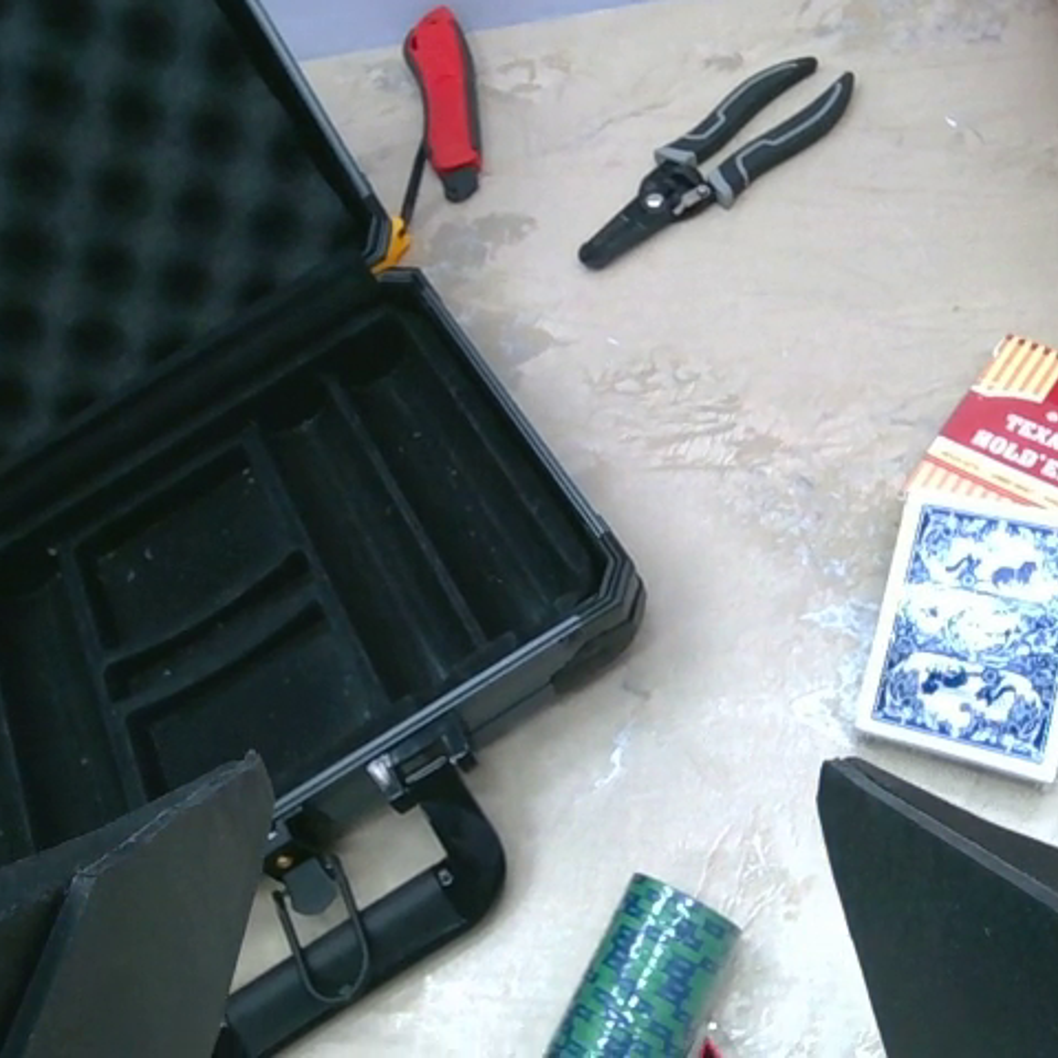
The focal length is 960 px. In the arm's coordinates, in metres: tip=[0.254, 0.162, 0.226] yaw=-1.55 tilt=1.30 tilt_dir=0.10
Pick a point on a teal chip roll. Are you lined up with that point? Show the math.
Teal chip roll: pixel (635, 1015)
Going straight down, the gripper lands at: (706, 955)
Offset right in the image ≈ -0.022 m
Offset up in the image ≈ -0.017 m
Image right, in the arm's axes = (cos(yaw), sin(yaw)) = (cos(-1.55), sin(-1.55)) = (0.021, -1.000)
Image up, in the arm's axes = (-sin(yaw), cos(yaw)) = (1.000, 0.021)
Move = offset right * image right + offset up * image up = -0.022 * (0.021, -1.000) + (-0.017) * (1.000, 0.021) = (-0.017, 0.022) m
Goal = tip + move = (0.254, 0.162) + (-0.017, 0.022) = (0.237, 0.184) m
Length of the move = sqrt((-0.017)^2 + 0.022^2) = 0.028 m
Lined up (within 0.02 m)? 0.028 >= 0.02, so no
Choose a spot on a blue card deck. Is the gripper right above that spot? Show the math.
Blue card deck: pixel (966, 688)
Going straight down, the gripper lands at: (706, 955)
Offset right in the image ≈ 0.094 m
Offset up in the image ≈ 0.080 m
Image right, in the arm's axes = (cos(yaw), sin(yaw)) = (cos(-1.55), sin(-1.55)) = (0.021, -1.000)
Image up, in the arm's axes = (-sin(yaw), cos(yaw)) = (1.000, 0.021)
Move = offset right * image right + offset up * image up = 0.094 * (0.021, -1.000) + 0.080 * (1.000, 0.021) = (0.082, -0.092) m
Goal = tip + move = (0.254, 0.162) + (0.082, -0.092) = (0.336, 0.070) m
Length of the move = sqrt(0.082^2 + (-0.092)^2) = 0.123 m
Lined up (within 0.02 m)? 0.123 >= 0.02, so no
